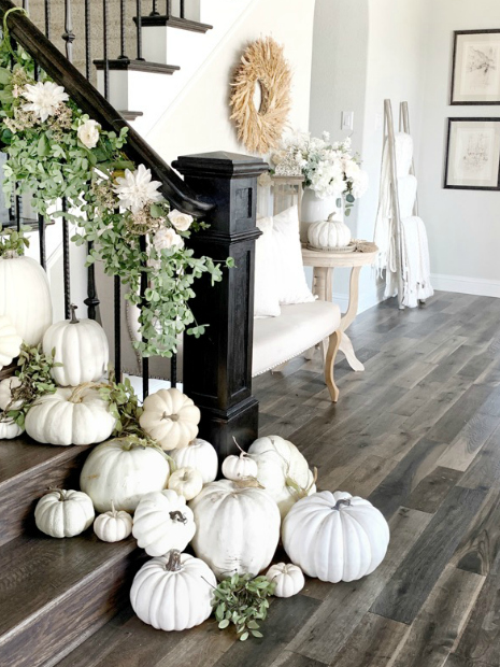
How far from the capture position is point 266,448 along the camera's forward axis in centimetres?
273

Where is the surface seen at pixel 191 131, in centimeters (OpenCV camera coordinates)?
(-28, -97, 387)

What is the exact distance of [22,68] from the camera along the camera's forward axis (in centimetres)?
246

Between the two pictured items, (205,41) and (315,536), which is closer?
(315,536)

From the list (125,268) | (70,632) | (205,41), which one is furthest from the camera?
(205,41)

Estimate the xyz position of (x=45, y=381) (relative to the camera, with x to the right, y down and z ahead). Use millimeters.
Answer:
(-613, 143, 2458)

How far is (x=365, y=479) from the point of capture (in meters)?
3.14

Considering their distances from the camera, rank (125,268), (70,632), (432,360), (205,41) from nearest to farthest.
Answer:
1. (70,632)
2. (125,268)
3. (205,41)
4. (432,360)

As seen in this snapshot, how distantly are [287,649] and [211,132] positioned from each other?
8.59 ft

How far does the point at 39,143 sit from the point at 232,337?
849mm

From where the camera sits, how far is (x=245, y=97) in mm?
4058

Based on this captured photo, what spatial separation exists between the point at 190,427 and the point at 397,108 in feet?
14.4

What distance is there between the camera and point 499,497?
3012 millimetres

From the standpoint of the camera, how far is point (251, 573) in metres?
2.34

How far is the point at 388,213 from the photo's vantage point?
19.9ft

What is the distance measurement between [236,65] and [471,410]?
208 cm

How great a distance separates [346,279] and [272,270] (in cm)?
249

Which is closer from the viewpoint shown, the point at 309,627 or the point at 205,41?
the point at 309,627

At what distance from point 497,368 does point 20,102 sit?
3.19 metres

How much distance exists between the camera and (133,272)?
8.11ft

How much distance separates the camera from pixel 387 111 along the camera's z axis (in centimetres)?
583

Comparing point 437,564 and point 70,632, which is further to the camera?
point 437,564

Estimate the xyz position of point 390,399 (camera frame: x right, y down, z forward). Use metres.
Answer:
(0.71, 0.33, 4.07)
